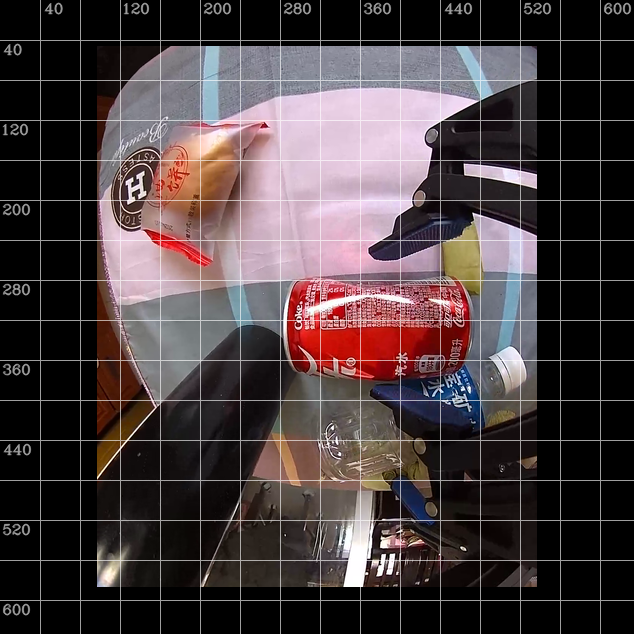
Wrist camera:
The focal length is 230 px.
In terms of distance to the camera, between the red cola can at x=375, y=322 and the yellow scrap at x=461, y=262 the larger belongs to the yellow scrap.
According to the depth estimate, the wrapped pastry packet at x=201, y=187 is 10.8 centimetres from the camera.
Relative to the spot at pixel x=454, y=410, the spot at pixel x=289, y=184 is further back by 5.7 centimetres.
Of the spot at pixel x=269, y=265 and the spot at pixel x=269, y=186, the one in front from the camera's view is the spot at pixel x=269, y=186.
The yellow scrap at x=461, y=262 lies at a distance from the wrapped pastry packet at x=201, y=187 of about 16.5 centimetres.
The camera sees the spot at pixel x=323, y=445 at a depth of 14.1 centimetres.
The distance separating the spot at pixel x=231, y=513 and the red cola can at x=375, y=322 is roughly 11.5 centimetres.
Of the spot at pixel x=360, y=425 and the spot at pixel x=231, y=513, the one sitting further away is the spot at pixel x=360, y=425.
